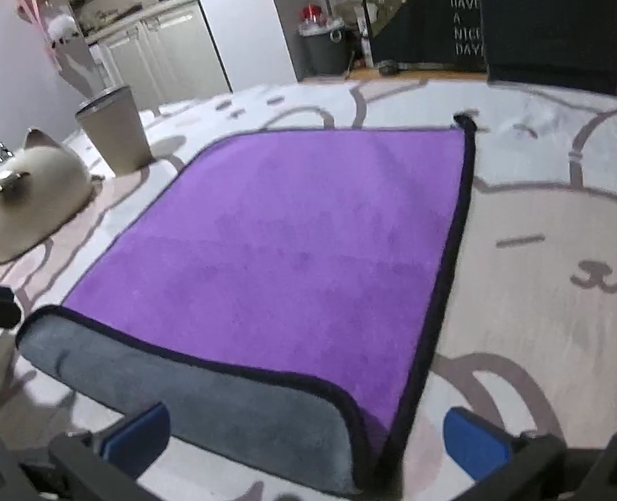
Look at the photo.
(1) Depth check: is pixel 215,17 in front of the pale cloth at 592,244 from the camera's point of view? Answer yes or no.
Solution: no
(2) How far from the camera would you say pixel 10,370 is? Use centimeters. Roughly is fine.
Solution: 29 cm
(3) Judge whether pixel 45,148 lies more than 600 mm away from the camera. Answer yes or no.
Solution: no
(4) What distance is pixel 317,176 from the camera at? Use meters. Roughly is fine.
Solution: 0.37 m
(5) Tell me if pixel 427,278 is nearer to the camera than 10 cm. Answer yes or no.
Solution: no
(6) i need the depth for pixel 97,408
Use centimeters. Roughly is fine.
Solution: 24 cm
